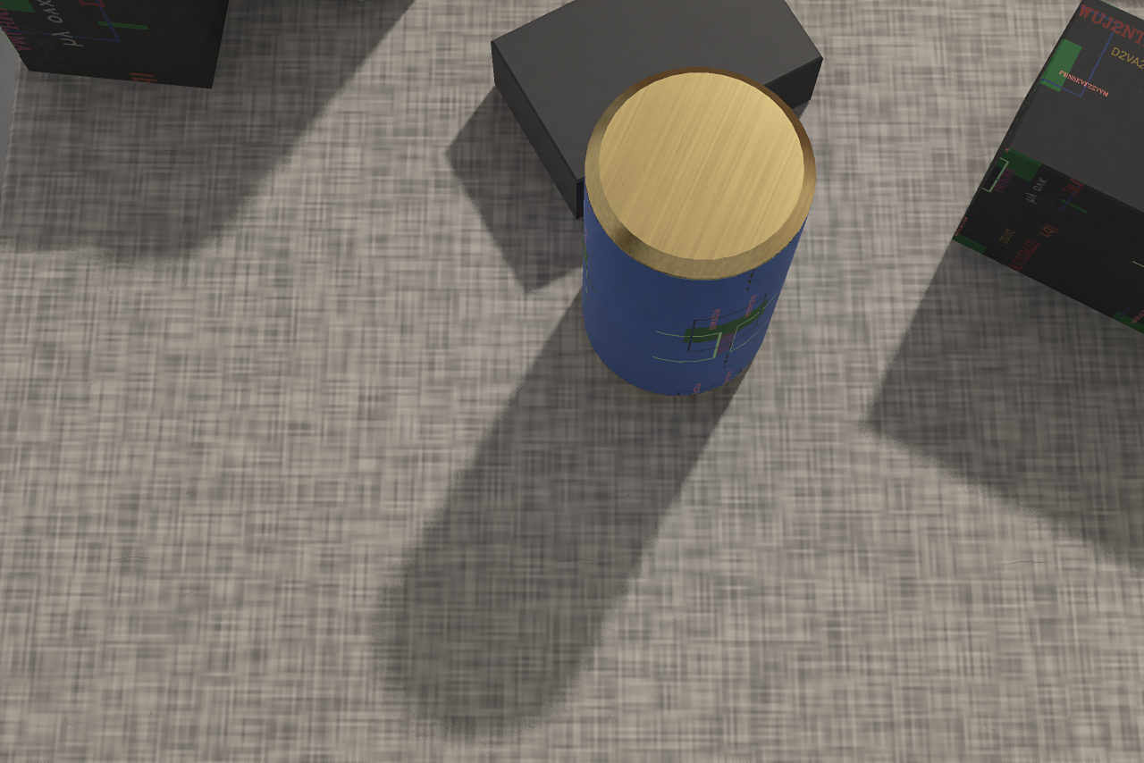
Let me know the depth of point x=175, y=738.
521 millimetres

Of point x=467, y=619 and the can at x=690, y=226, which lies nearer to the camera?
the can at x=690, y=226

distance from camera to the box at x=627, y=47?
560 millimetres

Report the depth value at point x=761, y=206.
445 millimetres

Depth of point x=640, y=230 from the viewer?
443 millimetres

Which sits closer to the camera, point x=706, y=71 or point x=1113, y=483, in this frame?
point x=706, y=71

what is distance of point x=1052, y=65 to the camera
510 millimetres

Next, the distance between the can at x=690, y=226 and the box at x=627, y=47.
139 millimetres

